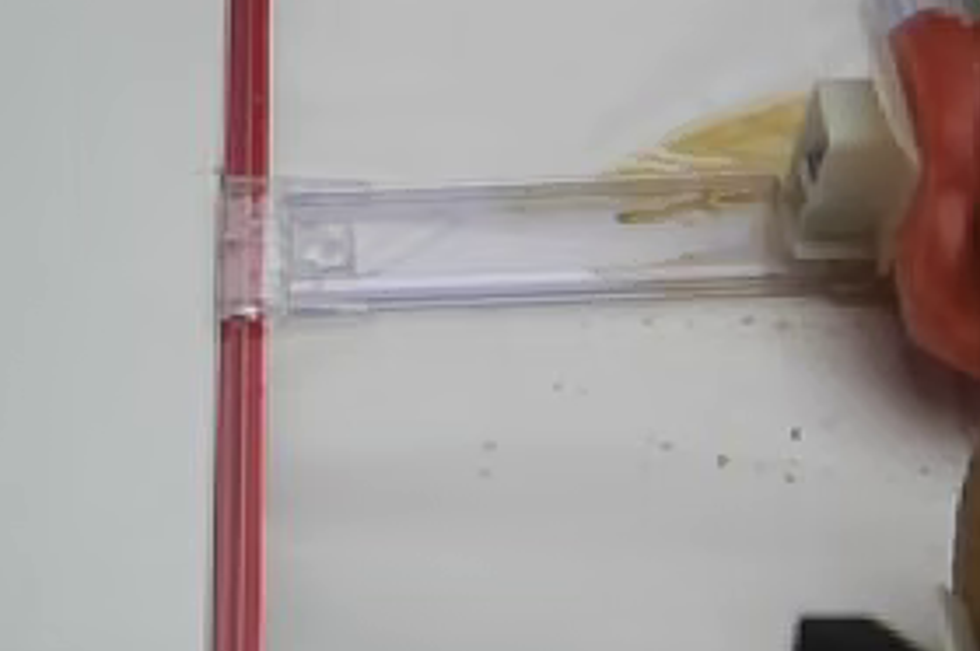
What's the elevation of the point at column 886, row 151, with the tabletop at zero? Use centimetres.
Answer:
4.5 centimeters
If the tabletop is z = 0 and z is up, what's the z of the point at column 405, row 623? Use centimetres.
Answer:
0.0 centimeters
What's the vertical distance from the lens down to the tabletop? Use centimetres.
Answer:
32.9 centimeters
